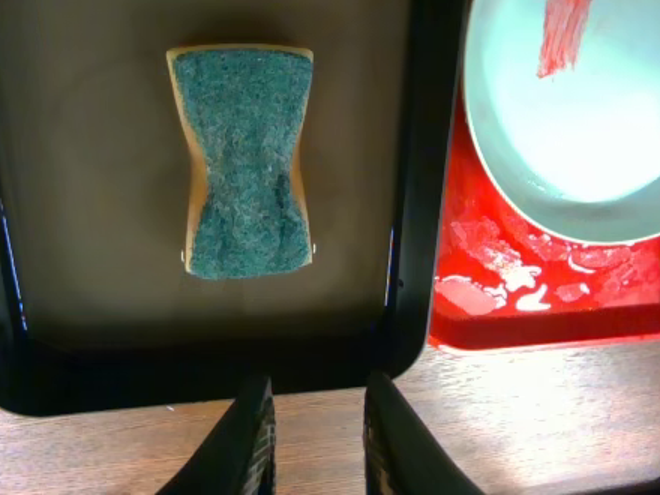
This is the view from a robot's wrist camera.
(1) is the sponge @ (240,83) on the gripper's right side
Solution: Nope.
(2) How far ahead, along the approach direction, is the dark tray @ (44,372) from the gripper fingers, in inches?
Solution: Roughly 3.7 inches.
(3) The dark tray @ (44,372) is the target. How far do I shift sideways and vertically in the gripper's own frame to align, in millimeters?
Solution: Shift 124 millimeters left and 81 millimeters down.
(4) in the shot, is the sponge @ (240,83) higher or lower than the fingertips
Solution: In the shot, the sponge @ (240,83) appears higher than the fingertips.
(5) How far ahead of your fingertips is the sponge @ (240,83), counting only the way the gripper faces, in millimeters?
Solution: 112 millimeters more.
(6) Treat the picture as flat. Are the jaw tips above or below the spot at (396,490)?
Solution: The jaw tips appear above the spot at (396,490) in the picture.
